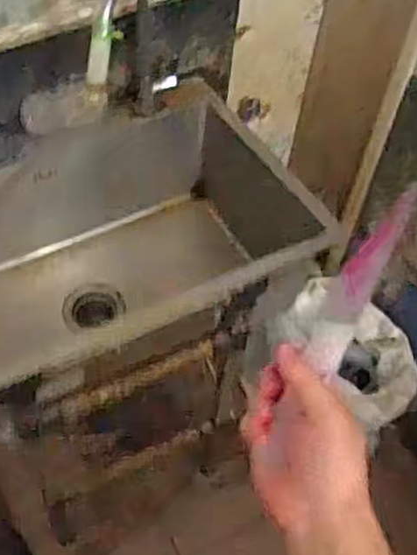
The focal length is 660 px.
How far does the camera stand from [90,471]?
4.807ft

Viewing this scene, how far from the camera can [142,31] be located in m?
1.070

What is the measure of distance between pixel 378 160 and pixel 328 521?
985 millimetres

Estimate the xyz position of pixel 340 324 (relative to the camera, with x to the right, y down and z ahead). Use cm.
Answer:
(27.5, 9.9, 149.0)

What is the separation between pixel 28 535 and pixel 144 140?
878 millimetres

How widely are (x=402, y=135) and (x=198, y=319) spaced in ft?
1.814

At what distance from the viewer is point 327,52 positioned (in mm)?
1380

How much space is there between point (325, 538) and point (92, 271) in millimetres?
862

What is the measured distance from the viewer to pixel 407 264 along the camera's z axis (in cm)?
137.4

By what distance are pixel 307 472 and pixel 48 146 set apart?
0.798 m

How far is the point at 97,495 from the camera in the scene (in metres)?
1.450

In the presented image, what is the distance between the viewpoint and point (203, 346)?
3.331 ft

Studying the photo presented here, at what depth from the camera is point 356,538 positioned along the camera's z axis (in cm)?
43.7

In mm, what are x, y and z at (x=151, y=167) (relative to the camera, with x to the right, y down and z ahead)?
(-108, -204, 1215)

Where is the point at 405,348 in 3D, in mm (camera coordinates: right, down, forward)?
(391, 144, 1434)

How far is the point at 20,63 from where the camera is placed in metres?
1.014

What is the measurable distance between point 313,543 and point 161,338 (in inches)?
21.50

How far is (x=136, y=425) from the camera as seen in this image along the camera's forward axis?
1.565 m
